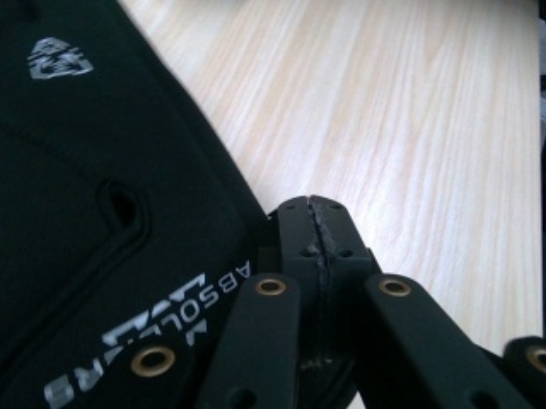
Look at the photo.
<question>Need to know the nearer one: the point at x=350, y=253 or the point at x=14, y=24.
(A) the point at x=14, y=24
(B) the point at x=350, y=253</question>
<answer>B</answer>
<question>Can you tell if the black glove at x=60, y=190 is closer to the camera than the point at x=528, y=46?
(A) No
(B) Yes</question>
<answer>B</answer>
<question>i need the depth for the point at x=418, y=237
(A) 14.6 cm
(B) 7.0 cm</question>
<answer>A</answer>
